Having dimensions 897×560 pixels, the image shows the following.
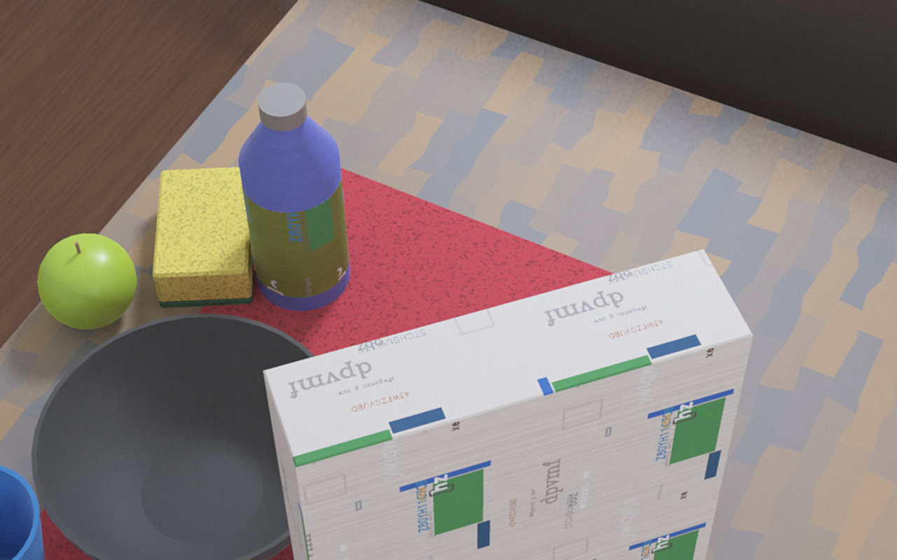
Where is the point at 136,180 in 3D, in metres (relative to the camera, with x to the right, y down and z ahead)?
(-0.388, -0.124, 2.079)

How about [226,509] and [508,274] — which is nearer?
[226,509]

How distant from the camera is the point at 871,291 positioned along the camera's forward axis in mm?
1154

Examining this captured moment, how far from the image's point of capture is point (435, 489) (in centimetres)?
78.5

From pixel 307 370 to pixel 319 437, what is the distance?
0.124 ft

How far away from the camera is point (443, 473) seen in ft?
2.548

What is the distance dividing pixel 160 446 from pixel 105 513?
62 mm

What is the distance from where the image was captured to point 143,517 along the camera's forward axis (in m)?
1.040

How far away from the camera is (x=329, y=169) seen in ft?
3.489

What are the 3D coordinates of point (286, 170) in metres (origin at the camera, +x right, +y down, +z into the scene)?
(-0.102, -0.069, 1.050)

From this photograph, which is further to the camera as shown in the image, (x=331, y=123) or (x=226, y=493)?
(x=331, y=123)

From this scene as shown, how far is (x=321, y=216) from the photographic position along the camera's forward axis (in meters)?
1.082

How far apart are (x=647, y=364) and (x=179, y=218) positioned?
48.5 cm

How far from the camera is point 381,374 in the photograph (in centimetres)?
76.3

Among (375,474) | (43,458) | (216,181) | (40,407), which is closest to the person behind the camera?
(375,474)

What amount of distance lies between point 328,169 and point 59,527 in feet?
0.911

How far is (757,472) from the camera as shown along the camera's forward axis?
1.062m
